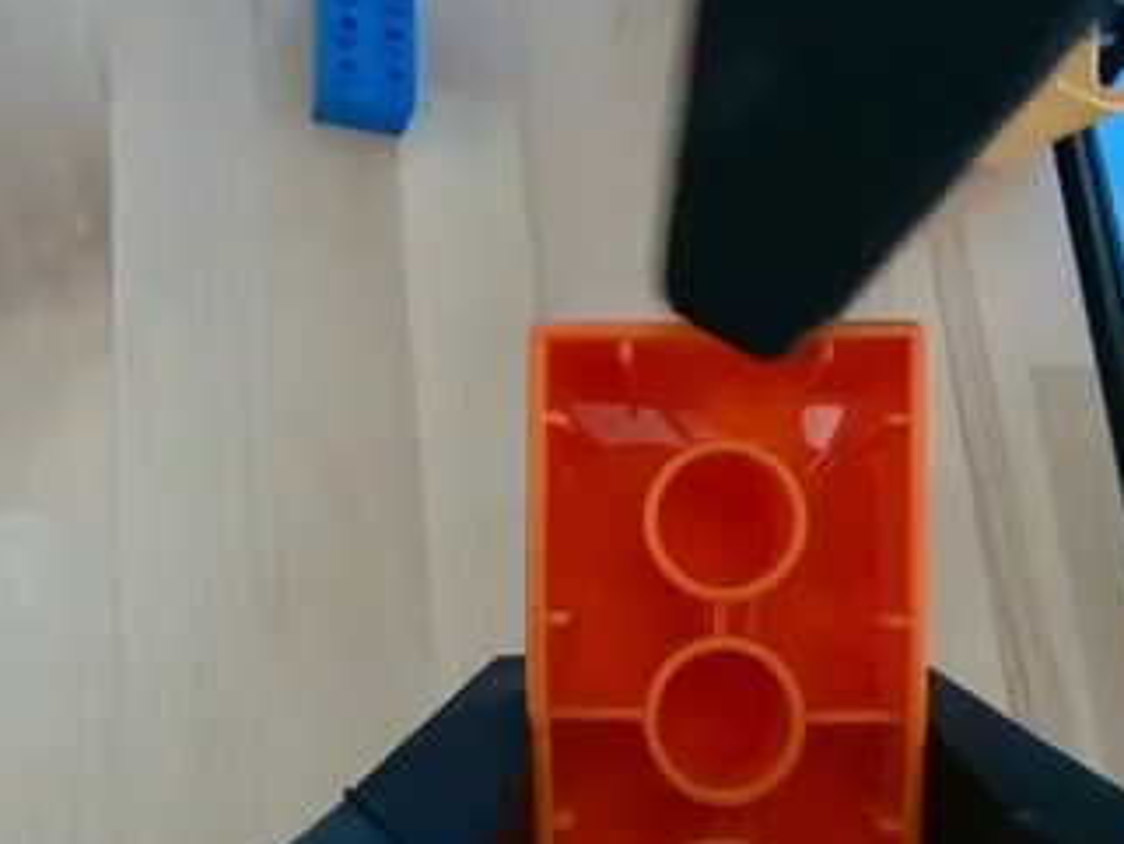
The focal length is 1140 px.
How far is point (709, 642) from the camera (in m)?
0.09
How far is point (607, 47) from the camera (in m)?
0.45
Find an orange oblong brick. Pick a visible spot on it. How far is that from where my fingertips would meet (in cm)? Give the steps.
Where the fingertips would meet: at (725, 718), depth ≈ 11.0 cm
Orange oblong brick: at (730, 492), depth ≈ 9.4 cm
Forward = object depth − fingertip depth = 9.4 − 11.0 = -1.6 cm
Right of the fingertips ≈ -0.1 cm
Down from the fingertips ≈ -2.1 cm
Total distance = √(forward² + right² + down²) = √((-1.6)² + (-0.1)² + (-2.1)²) = 2.6 cm
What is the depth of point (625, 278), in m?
0.43
